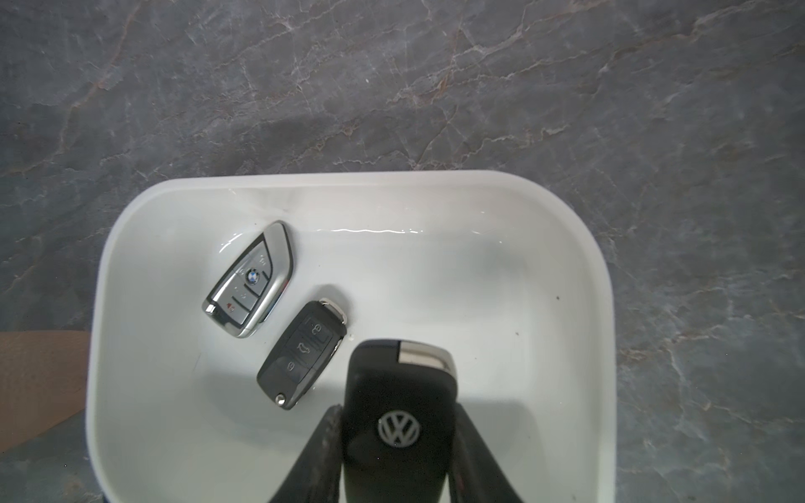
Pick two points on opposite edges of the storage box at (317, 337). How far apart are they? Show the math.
Real size ≈ 24.9 cm
Edges: (92, 337), (614, 337)
Apparent size = 614 - 92 = 522 px
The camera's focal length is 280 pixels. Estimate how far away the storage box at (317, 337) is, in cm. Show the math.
Depth = focal length * real size / apparent size = 280 * 24.9 / 522 = 13.4 cm
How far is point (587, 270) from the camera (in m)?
0.10
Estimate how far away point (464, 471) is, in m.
0.07
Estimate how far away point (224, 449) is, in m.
0.19
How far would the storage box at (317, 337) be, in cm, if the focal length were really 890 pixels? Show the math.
Depth = focal length * real size / apparent size = 890 * 24.9 / 522 = 42.5 cm
